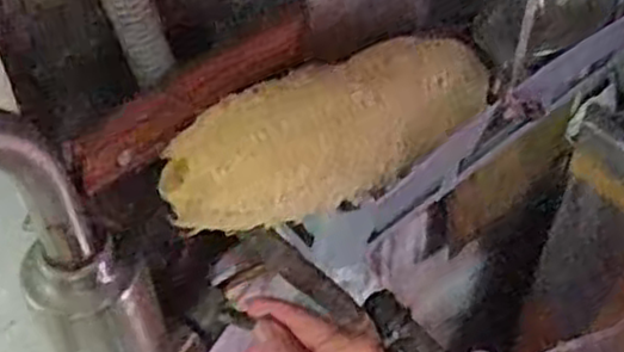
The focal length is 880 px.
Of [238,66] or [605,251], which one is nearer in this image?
[238,66]

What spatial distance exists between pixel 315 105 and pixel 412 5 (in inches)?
5.78

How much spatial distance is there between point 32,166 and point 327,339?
0.209m

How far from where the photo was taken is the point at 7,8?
34.6cm

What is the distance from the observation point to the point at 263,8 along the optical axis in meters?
0.424

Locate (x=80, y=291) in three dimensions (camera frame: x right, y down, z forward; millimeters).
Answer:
(-103, 51, 401)

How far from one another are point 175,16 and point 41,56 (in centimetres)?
6.1

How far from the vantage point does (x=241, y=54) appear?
42.3 cm

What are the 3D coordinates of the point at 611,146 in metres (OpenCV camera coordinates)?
(0.260, -0.026, 0.749)

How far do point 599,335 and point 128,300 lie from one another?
0.554 meters

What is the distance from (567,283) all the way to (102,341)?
1.831ft

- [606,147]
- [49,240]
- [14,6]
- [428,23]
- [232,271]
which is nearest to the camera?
[14,6]

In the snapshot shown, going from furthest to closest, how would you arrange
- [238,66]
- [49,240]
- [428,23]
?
[428,23] > [238,66] > [49,240]

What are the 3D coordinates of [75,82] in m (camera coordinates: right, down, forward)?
(-0.100, -0.039, 0.376)

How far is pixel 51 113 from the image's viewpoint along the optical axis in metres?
0.372

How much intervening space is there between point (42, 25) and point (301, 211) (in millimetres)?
129

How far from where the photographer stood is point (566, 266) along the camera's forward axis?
0.861m

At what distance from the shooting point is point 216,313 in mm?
531

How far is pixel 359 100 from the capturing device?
0.379 m

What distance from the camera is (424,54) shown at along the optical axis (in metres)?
0.427

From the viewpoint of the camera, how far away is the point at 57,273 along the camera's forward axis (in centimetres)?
39.5

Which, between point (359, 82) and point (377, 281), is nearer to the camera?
point (359, 82)
